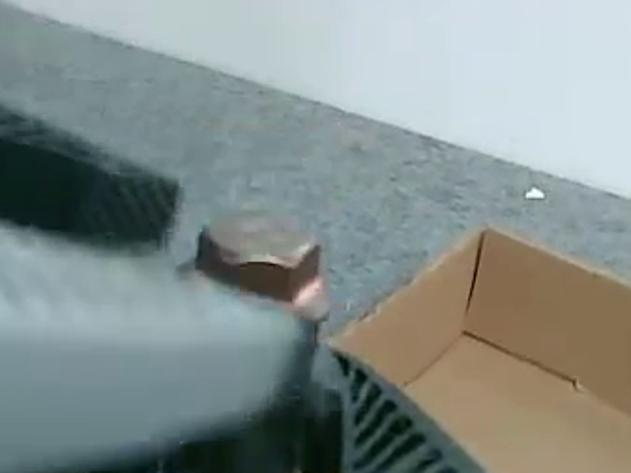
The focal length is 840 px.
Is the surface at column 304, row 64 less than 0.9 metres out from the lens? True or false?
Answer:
True
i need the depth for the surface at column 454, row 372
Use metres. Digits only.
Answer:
0.33
